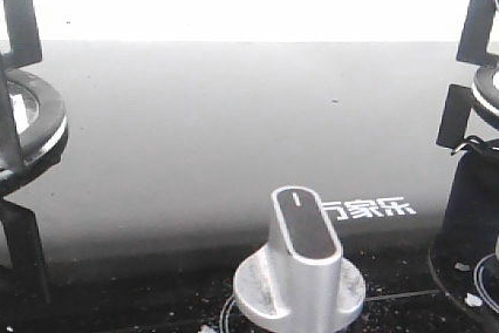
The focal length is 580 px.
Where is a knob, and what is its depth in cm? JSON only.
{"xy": [298, 287], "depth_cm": 16.7}
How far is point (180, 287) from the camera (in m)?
0.207
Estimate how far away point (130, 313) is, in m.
0.194
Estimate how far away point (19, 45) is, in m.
0.350
